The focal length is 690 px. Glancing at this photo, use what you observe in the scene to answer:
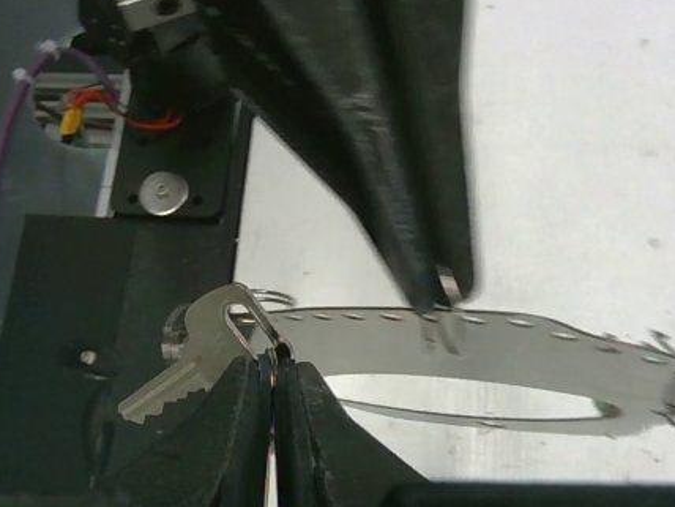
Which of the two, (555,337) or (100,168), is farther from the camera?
(100,168)

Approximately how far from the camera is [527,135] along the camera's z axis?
43.2 centimetres

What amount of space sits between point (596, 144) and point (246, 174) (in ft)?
0.70

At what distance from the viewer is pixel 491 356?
18.2 centimetres

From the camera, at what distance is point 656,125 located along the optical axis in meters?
0.43

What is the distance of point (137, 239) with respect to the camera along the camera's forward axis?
1.340 feet

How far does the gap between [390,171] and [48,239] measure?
1.124ft

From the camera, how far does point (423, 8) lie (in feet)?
0.37

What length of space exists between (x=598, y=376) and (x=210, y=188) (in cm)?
28.2

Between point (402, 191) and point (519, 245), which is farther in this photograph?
point (519, 245)

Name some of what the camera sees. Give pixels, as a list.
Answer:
- silvery key (180, 364)
- keyring (265, 327)

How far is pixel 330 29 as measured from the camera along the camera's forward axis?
0.11m

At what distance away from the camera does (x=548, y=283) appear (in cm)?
39.6

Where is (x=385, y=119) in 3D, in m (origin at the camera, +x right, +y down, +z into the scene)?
(0.008, -0.023, 0.119)

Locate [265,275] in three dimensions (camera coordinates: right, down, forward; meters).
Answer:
(-0.043, 0.013, 0.400)

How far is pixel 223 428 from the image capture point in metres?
0.10

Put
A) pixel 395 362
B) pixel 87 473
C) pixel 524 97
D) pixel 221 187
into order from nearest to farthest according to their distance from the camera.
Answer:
pixel 395 362 < pixel 87 473 < pixel 221 187 < pixel 524 97
